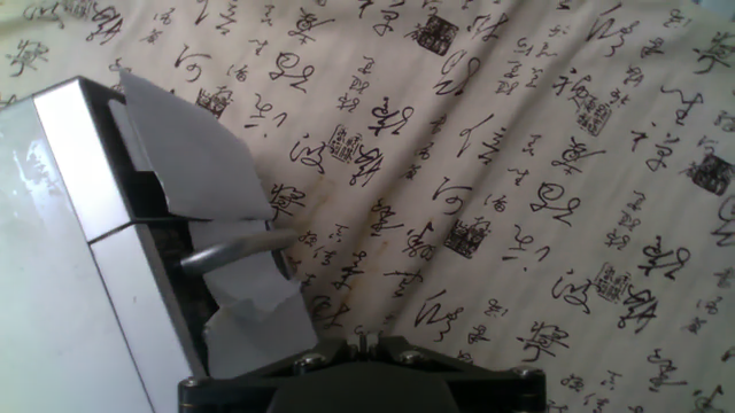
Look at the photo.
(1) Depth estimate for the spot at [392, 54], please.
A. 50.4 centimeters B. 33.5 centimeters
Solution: A
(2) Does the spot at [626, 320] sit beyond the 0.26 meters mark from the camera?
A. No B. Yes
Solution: B
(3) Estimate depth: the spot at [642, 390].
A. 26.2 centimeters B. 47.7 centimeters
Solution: B
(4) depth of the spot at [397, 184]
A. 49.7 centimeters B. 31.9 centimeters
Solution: A
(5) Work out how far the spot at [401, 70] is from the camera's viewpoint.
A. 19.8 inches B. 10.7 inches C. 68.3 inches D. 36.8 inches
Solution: A
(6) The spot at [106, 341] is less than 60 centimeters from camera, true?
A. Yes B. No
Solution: A
